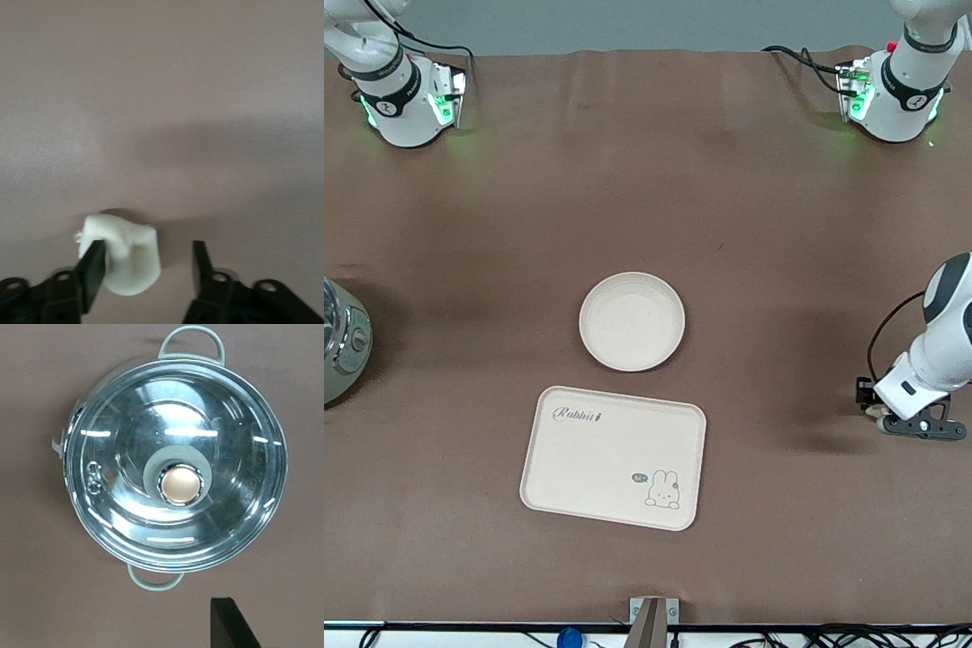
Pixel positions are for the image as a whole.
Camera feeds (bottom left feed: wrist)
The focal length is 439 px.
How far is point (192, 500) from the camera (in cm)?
42.8
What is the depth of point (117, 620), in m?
0.668
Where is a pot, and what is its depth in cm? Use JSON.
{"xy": [173, 467], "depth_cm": 42.4}
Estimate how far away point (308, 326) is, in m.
0.573
